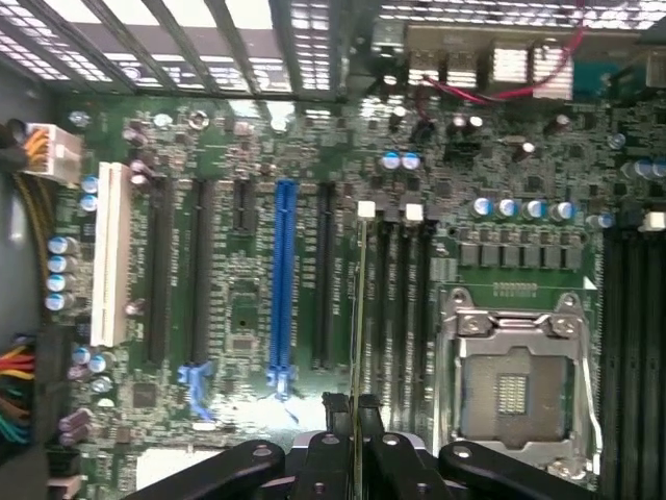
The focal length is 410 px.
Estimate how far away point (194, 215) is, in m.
0.199
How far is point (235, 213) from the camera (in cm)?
19.4
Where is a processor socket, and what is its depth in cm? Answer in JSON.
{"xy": [515, 385], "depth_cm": 20.0}
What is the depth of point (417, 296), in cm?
20.2
